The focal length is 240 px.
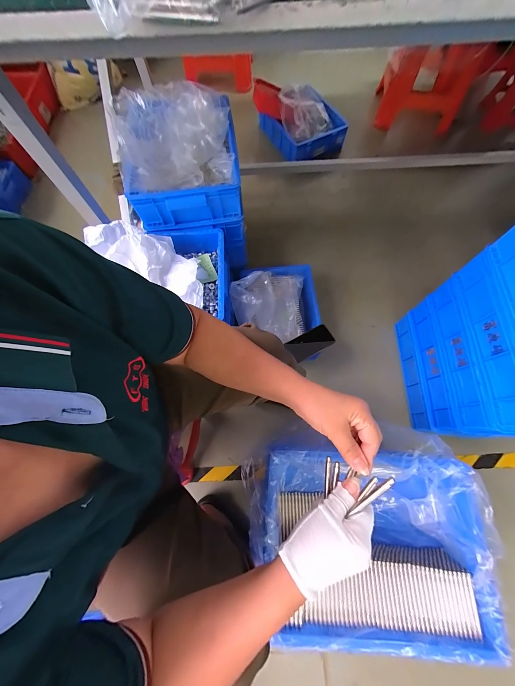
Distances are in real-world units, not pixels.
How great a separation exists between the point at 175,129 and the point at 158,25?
1.544 ft

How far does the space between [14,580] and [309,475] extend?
527 mm

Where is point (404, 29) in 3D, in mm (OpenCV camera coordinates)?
(185, -395, 304)

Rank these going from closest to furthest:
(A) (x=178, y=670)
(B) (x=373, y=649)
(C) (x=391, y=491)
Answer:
(A) (x=178, y=670) → (B) (x=373, y=649) → (C) (x=391, y=491)

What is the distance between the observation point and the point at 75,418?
0.560 ft

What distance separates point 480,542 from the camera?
425 mm

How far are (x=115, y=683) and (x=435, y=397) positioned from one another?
83.2 cm

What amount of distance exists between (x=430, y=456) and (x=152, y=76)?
56.27 inches

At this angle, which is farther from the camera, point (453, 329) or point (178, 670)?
point (453, 329)

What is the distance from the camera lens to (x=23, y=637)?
0.158 metres

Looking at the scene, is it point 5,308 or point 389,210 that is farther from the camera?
point 389,210

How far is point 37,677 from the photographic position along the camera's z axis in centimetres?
16.2

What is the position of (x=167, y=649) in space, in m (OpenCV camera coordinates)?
(-0.096, 0.329, 0.259)

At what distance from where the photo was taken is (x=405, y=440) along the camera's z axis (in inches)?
23.07

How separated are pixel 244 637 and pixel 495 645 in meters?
0.490

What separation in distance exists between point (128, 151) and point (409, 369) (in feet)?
3.477

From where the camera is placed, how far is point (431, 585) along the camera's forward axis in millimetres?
453

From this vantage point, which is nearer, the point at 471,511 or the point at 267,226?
the point at 471,511

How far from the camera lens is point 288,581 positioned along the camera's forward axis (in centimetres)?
24.5

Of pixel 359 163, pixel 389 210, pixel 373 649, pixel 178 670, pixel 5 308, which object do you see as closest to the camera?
pixel 5 308

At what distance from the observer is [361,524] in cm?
25.6

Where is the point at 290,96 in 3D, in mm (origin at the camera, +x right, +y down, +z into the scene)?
(154, -1164, 1142)

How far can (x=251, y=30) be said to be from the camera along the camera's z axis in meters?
0.269
